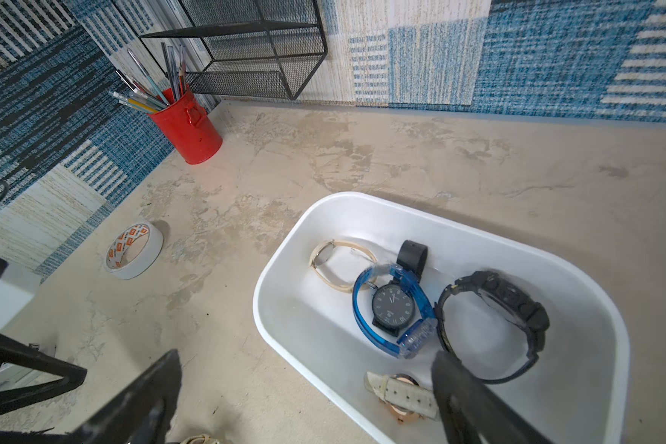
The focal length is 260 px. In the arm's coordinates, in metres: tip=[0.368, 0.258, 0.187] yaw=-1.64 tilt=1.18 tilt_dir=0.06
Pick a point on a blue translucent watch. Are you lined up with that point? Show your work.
Blue translucent watch: at (421, 331)
Spot straight below the gripper: (355, 408)
Gap right in the image ≈ 0.057 m
Gap up in the image ≈ 0.051 m
Image right, in the arm's axes = (cos(yaw), sin(yaw)) = (cos(-1.64), sin(-1.64)) = (-0.069, -0.998)
Image up, in the arm's axes = (-sin(yaw), cos(yaw)) = (0.998, -0.069)
Move = gap right × image right + gap up × image up = 0.057 × (-0.069, -0.998) + 0.051 × (0.998, -0.069) = (0.047, -0.060) m
Goal = tip + move = (0.368, 0.258) + (0.047, -0.060) = (0.415, 0.198) m
Length of the move = √(0.047² + (-0.060)²) = 0.076 m
Lined up (within 0.02 m)? 0.076 ≥ 0.02, so no
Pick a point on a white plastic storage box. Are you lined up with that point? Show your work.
White plastic storage box: at (569, 396)
Spot straight below the gripper: (355, 408)
Gap right in the image ≈ 0.140 m
Gap up in the image ≈ 0.007 m
Image right, in the arm's axes = (cos(yaw), sin(yaw)) = (cos(-1.64), sin(-1.64)) = (-0.069, -0.998)
Image up, in the arm's axes = (-sin(yaw), cos(yaw)) = (0.998, -0.069)
Move = gap right × image right + gap up × image up = 0.140 × (-0.069, -0.998) + 0.007 × (0.998, -0.069) = (-0.003, -0.140) m
Goal = tip + move = (0.368, 0.258) + (-0.003, -0.140) = (0.365, 0.118) m
Length of the move = √((-0.003)² + (-0.140)²) = 0.140 m
Lined up (within 0.02 m)? 0.140 ≥ 0.02, so no
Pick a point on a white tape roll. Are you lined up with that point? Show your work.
White tape roll: at (138, 257)
Spot straight below the gripper: (355, 408)
Gap right in the image ≈ -0.320 m
Gap up in the image ≈ 0.194 m
Image right, in the arm's axes = (cos(yaw), sin(yaw)) = (cos(-1.64), sin(-1.64)) = (-0.069, -0.998)
Image up, in the arm's axes = (-sin(yaw), cos(yaw)) = (0.998, -0.069)
Move = gap right × image right + gap up × image up = -0.320 × (-0.069, -0.998) + 0.194 × (0.998, -0.069) = (0.216, 0.306) m
Goal = tip + move = (0.368, 0.258) + (0.216, 0.306) = (0.584, 0.564) m
Length of the move = √(0.216² + 0.306²) = 0.375 m
Lined up (within 0.02 m)? 0.375 ≥ 0.02, so no
